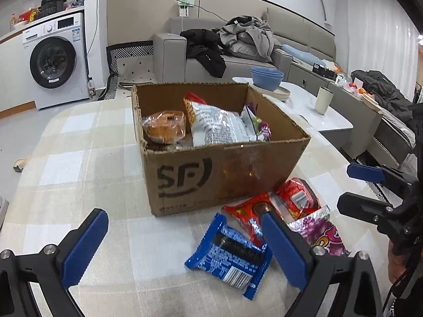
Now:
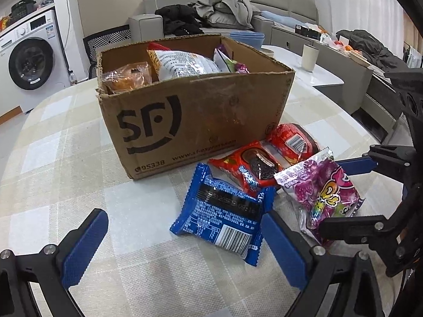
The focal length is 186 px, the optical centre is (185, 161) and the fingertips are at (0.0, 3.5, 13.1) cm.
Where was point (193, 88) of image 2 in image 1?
[225, 153]
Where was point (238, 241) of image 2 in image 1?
[241, 280]
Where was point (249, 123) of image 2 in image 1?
[264, 178]
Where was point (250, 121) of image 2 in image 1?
[265, 177]
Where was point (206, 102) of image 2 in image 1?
[233, 163]
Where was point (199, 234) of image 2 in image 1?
[211, 271]
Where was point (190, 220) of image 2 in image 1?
[204, 260]
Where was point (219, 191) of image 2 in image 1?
[232, 240]
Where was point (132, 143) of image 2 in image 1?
[164, 190]
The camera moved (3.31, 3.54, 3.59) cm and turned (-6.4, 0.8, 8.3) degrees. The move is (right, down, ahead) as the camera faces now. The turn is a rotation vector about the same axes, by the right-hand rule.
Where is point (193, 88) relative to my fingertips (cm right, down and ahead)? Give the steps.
Match in image 1: (225, 153)
Lens distortion: too large to triangulate
Depth by eye ≈ 18.4 cm
Right of the camera ≈ 0.8 cm
Down from the camera ≈ -7.6 cm
Offset = (right, down, depth) - fingertips = (0.8, -7.6, 18.4) - (0.0, 3.5, 13.1) = (0.8, -11.1, 5.3) cm
If I closed now, would that point be between the fingertips? no
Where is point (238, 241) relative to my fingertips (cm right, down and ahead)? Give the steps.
Match in image 1: (241, 280)
Lens distortion: too large to triangulate
Depth by eye ≈ 18.4 cm
Right of the camera ≈ 5.8 cm
Down from the camera ≈ 8.9 cm
Offset = (right, down, depth) - fingertips = (5.8, 8.9, 18.4) - (0.0, 3.5, 13.1) = (5.8, 5.4, 5.3) cm
If I closed now, would that point be between the fingertips? no
